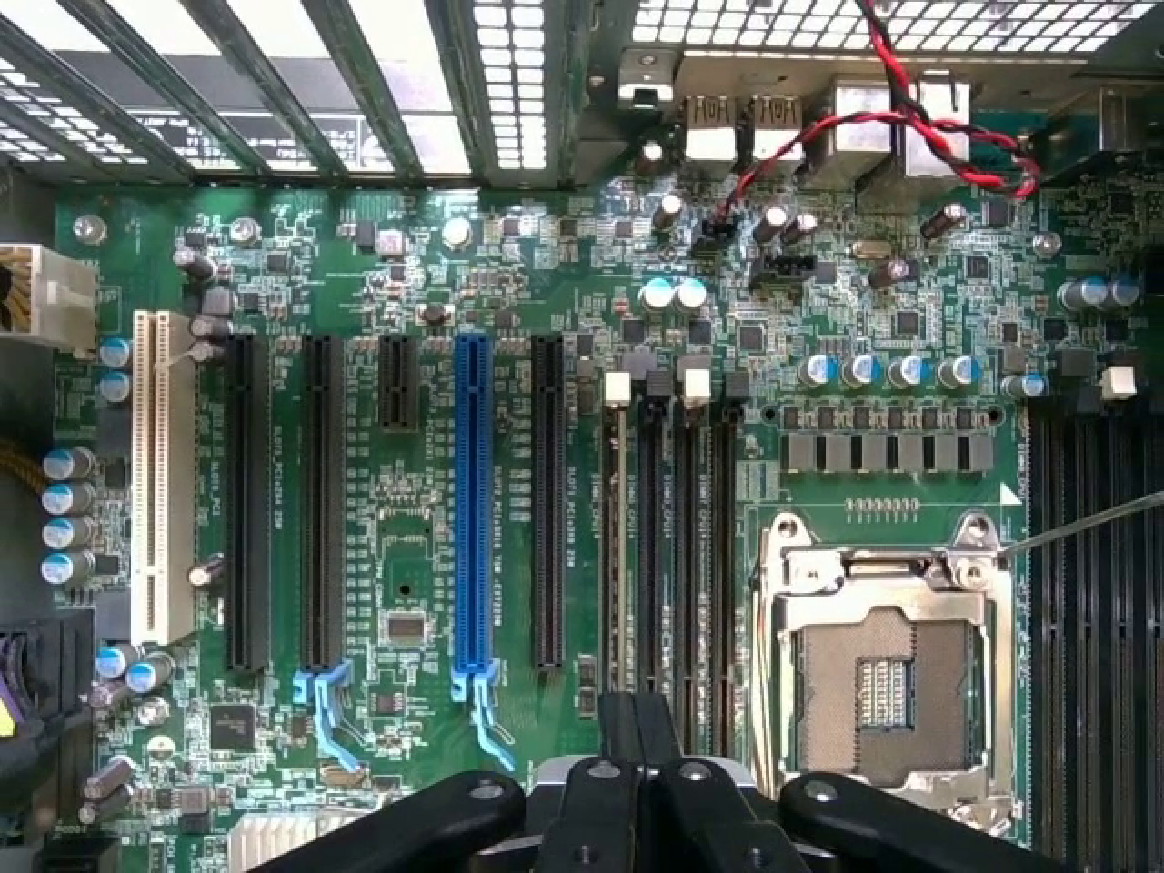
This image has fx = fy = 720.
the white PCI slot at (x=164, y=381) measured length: 9 centimeters
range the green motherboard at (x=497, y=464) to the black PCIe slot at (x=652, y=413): 5 centimeters
